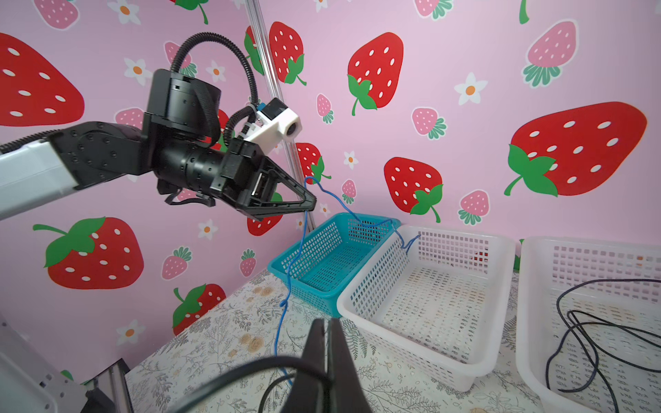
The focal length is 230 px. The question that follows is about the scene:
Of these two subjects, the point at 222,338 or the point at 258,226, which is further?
the point at 258,226

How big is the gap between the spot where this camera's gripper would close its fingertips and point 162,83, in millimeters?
312

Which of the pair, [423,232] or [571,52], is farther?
[423,232]

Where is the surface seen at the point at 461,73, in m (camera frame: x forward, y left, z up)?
(0.526, -0.307, 0.272)

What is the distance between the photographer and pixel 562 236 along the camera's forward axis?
0.508 m

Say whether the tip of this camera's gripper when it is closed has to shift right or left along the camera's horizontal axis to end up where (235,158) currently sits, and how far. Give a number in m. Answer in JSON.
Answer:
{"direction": "left", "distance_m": 0.098}

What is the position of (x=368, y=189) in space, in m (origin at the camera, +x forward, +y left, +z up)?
(0.813, -0.148, 0.038)

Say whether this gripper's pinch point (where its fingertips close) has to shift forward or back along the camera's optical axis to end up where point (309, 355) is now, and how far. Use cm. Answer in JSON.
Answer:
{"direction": "back", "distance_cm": 2.2}

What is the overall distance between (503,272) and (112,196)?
89.9 centimetres

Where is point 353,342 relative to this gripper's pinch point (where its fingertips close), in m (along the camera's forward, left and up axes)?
(0.402, -0.058, -0.233)

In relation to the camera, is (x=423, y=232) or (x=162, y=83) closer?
(x=162, y=83)

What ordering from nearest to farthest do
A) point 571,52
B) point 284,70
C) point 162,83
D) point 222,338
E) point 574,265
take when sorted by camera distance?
1. point 162,83
2. point 571,52
3. point 574,265
4. point 222,338
5. point 284,70

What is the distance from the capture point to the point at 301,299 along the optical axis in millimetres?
650

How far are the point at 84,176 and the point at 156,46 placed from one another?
22.96 inches

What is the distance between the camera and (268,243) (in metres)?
0.932

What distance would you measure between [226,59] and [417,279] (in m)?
0.880

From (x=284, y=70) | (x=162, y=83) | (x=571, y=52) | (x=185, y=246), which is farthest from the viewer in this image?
(x=284, y=70)

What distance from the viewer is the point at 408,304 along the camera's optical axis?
0.542m

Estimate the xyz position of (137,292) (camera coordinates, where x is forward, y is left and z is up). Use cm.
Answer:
(63.2, 51.8, -23.4)

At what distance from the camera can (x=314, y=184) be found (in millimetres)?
983

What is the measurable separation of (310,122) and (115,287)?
29.19 inches

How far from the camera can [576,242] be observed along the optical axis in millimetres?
454

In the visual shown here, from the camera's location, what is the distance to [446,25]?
510 mm

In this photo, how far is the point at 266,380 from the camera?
468 millimetres

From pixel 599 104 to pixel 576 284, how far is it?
1.052 feet

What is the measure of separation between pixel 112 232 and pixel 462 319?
0.850 m

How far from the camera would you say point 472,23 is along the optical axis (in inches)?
19.01
